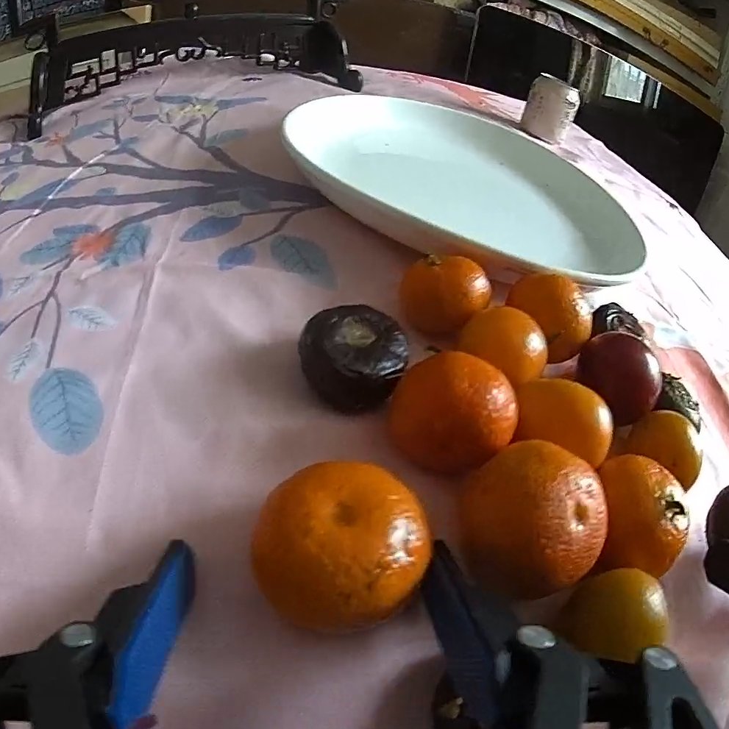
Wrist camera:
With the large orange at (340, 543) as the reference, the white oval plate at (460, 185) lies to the right in the picture.
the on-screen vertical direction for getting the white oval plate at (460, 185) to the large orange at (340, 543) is down
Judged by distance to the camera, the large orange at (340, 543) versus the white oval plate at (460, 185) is closer.
